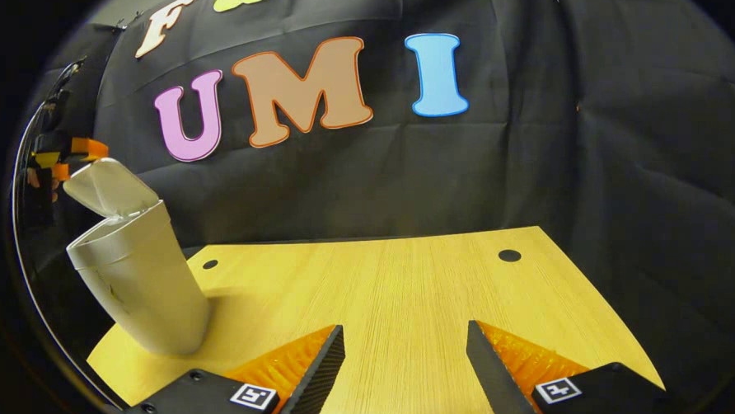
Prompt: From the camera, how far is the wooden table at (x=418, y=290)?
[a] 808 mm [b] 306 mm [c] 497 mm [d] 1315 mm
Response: [c]

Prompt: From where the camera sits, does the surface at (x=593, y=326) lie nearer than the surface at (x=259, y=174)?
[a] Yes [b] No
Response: [a]

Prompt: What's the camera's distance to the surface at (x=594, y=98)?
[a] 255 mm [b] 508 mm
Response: [b]

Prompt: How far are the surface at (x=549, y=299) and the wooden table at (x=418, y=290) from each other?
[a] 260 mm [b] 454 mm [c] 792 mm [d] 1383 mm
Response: [a]

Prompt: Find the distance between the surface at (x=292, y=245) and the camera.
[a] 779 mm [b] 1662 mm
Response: [a]

